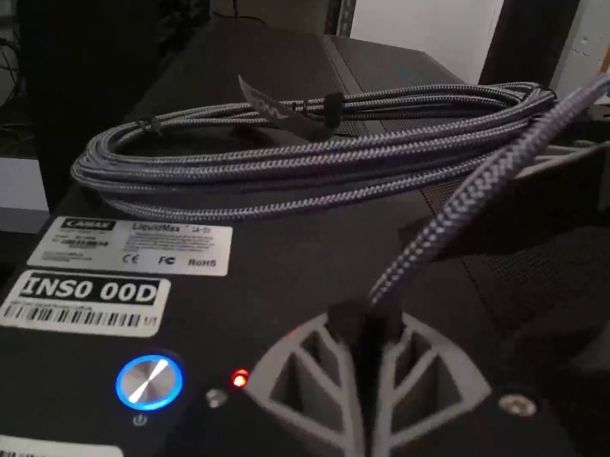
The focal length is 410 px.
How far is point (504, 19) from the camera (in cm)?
156.2
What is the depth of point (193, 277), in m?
0.144
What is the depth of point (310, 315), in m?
0.141
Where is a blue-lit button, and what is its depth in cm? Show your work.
Pixel: (151, 379)
Edges: (116, 382), (183, 382)
Apparent size = 183 - 116 = 67 px
Actual size ≈ 1.8 cm
Distance = focal length * actual size / apparent size = 410 * 1.8 / 67 = 11.0 cm
